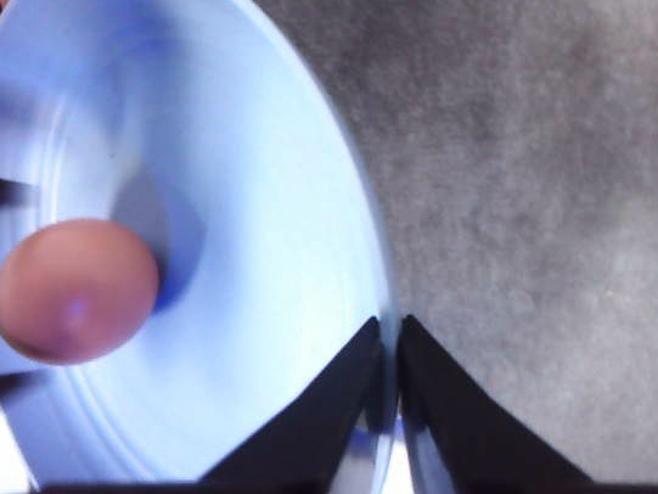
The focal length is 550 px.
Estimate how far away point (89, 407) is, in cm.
20.6
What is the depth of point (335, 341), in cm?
14.6
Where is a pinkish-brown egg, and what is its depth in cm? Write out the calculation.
Location: (76, 287)
Edge pixels: (44, 229), (105, 352)
Size in the image = √((105 - 44)² + (352 - 229)²) = 137 px
Physical size ≈ 4.3 cm
Distance = focal length × physical size / size in the image = 550 × 4.3 / 137 = 17.3 cm
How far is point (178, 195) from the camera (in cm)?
18.0
